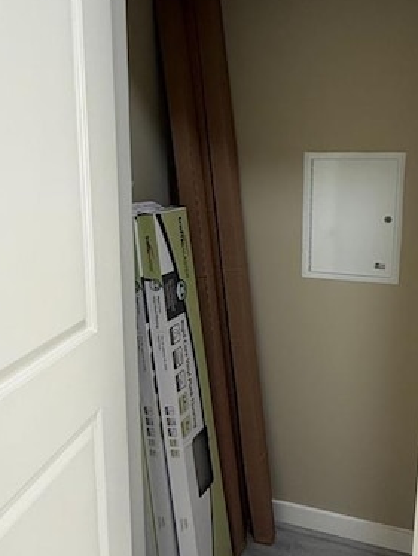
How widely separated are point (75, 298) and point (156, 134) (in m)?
0.90

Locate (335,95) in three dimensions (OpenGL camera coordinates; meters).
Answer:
(0.43, 0.61, -1.71)

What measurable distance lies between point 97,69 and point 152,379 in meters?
0.93

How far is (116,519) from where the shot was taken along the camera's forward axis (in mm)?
1316

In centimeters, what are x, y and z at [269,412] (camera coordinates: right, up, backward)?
(25, -52, -207)

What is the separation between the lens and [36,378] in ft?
3.12

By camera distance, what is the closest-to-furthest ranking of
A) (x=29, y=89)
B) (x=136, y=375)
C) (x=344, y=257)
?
(x=29, y=89)
(x=136, y=375)
(x=344, y=257)

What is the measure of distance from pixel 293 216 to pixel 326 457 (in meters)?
0.92

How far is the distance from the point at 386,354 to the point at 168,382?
768mm

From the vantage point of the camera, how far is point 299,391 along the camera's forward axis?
200 centimetres

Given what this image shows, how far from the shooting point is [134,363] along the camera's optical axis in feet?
4.95

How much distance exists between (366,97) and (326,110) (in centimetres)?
14

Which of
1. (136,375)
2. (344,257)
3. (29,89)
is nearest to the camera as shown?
(29,89)

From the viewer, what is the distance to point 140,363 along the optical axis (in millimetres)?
1645

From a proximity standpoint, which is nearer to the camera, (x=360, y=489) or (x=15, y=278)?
(x=15, y=278)

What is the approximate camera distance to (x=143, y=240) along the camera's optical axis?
1.54 m

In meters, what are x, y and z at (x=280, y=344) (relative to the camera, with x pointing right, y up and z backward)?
(0.28, -0.25, -1.99)

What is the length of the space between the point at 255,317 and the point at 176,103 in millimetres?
829

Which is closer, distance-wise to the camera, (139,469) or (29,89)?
(29,89)

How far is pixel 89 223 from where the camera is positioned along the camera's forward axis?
1091mm

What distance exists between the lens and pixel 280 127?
1.82 meters

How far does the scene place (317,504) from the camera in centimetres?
206
